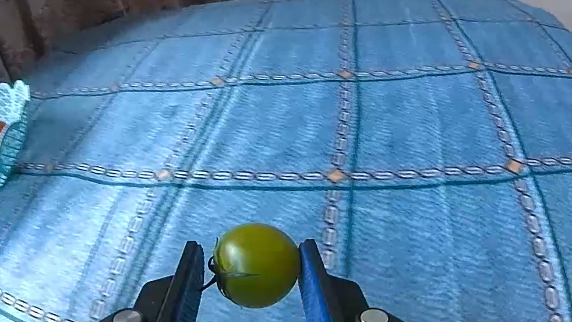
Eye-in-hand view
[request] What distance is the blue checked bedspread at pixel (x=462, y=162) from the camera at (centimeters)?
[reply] 21.2 cm or so.
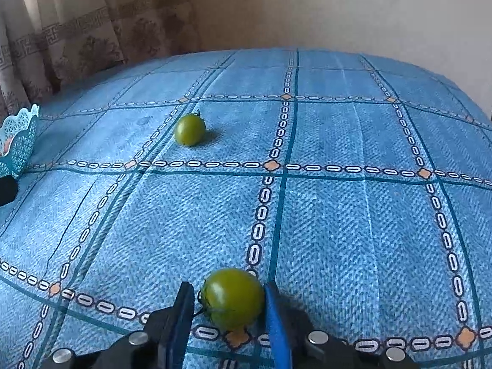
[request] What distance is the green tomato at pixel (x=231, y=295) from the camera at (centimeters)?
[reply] 10.6 cm or so.
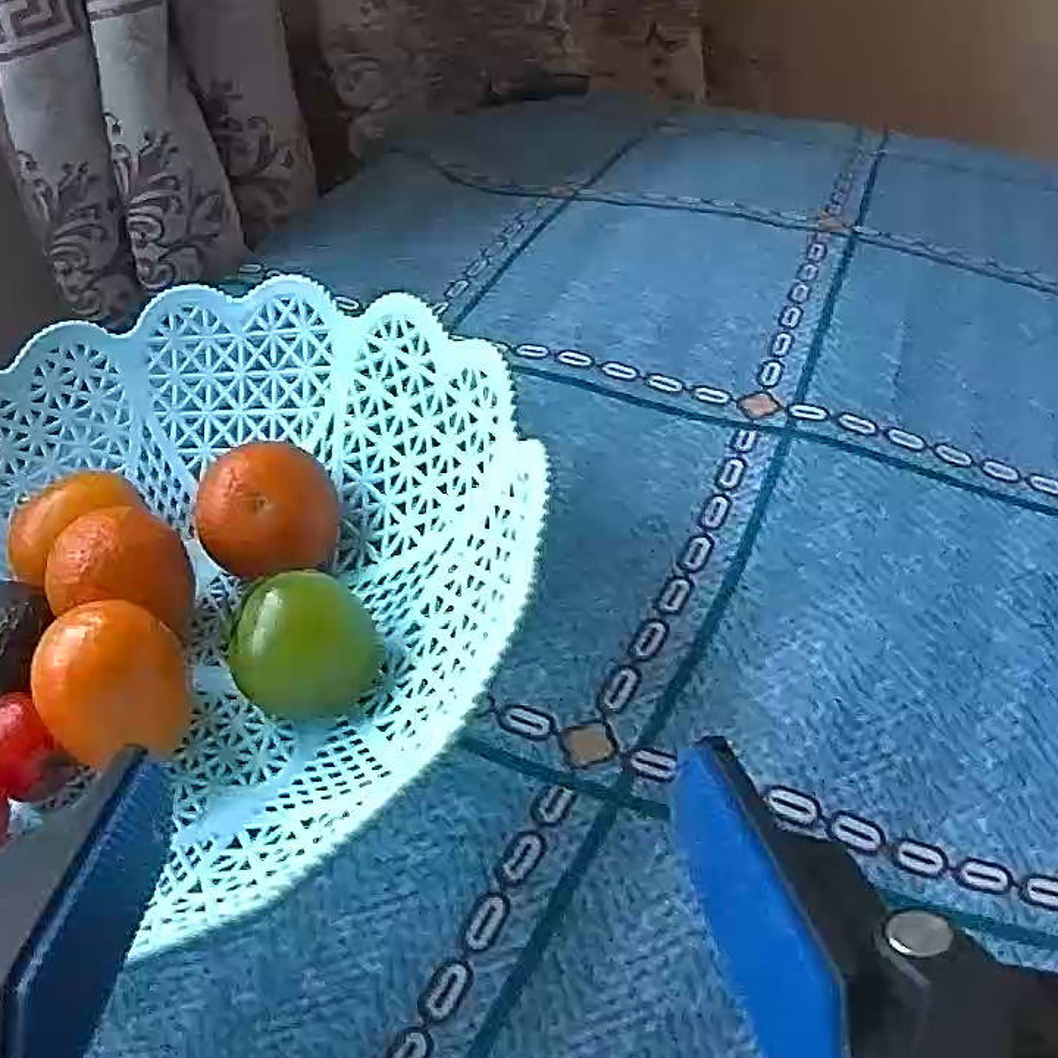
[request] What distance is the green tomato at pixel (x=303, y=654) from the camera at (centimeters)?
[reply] 19.8 cm or so.
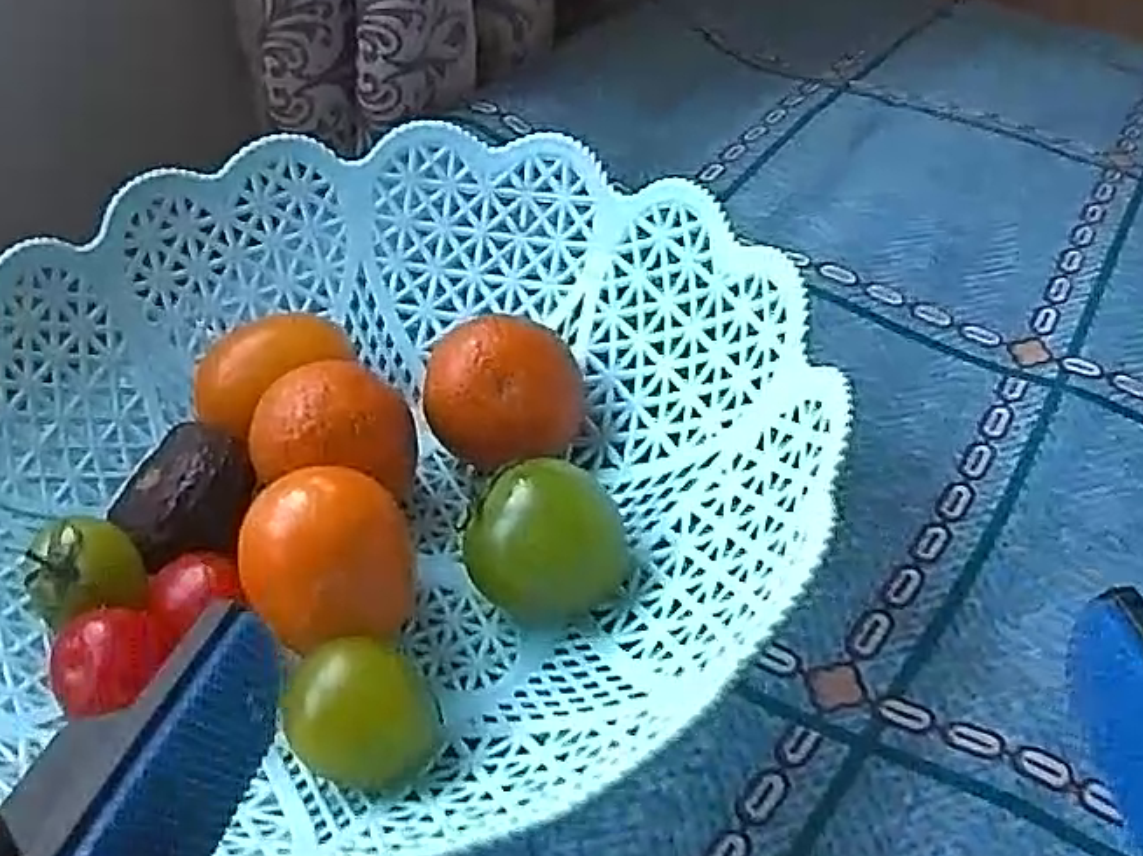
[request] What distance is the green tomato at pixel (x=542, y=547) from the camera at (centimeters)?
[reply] 21.5 cm or so.
